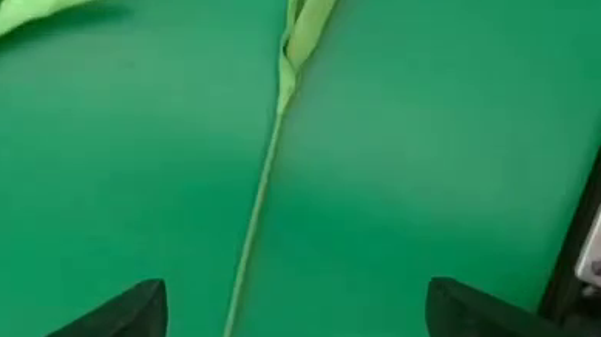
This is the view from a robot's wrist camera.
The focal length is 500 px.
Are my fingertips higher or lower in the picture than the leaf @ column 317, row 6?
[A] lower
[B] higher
[A]
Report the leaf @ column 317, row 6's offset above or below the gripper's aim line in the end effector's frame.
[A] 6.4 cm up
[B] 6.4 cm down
[A]
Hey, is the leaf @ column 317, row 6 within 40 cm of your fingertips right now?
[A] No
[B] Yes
[B]
